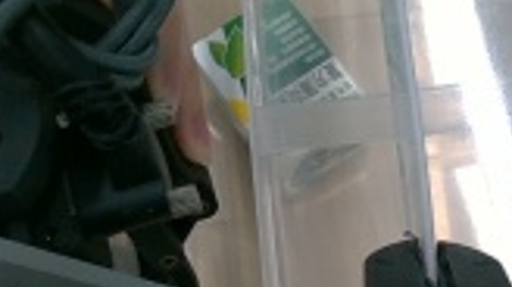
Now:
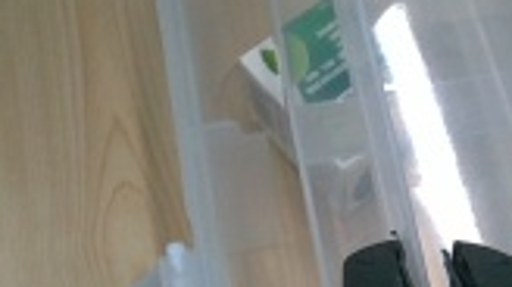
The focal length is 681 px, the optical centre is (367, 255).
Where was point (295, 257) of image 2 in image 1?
[240, 234]
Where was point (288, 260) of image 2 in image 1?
[234, 236]
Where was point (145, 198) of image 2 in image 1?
hidden
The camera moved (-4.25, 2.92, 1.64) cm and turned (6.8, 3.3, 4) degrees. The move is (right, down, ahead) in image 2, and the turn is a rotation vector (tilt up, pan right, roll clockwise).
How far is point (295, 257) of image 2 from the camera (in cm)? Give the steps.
Same point in image 1: (240, 234)
Lens distortion: small
Corrected for the turn = (240, 234) rotated by (-6.8, -3.3, -4) degrees = (200, 326)
Disparity in x = 200 - 295 = -95 px
Pixels from centre = 200 - 367 = -167 px
Depth = (focal length * move right - pixels from centre * move ahead) / disparity = (681 * (-4.25) - (-167) * 1.64) / (-95) = (-2894.25 - (-273.88)) / (-95) = -2620.37 / (-95) = 27.6 cm
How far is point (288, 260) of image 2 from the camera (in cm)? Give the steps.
Same point in image 1: (234, 236)
Lens distortion: small
Corrected for the turn = (234, 236) rotated by (-6.8, -3.3, -4) degrees = (194, 328)
Disparity in x = 194 - 288 = -94 px
Pixels from centre = 194 - 367 = -173 px
Depth = (focal length * move right - pixels from centre * move ahead) / disparity = (681 * (-4.25) - (-173) * 1.64) / (-94) = (-2894.25 - (-283.72)) / (-94) = -2610.53 / (-94) = 27.8 cm
